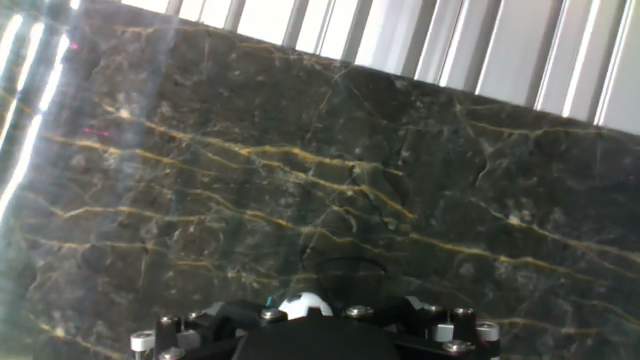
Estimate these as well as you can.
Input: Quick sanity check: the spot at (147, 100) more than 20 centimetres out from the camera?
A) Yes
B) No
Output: A) Yes
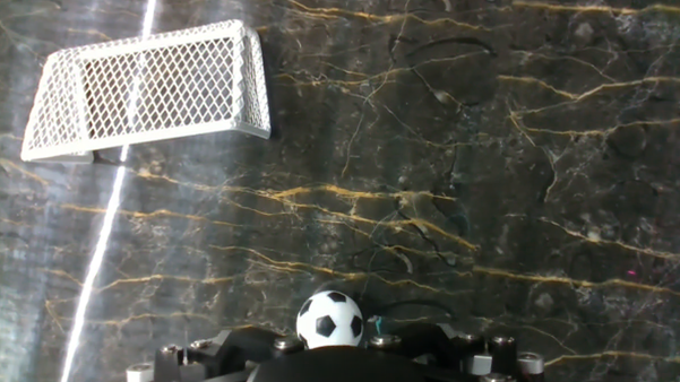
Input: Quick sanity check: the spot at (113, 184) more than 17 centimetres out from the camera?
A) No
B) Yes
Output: B) Yes
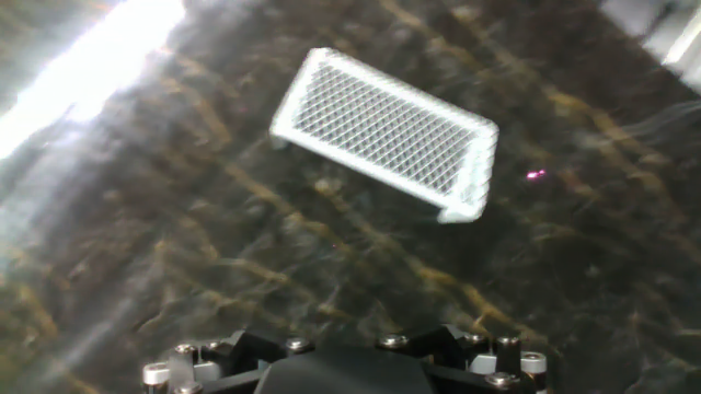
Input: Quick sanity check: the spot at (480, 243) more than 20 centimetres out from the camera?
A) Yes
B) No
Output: A) Yes
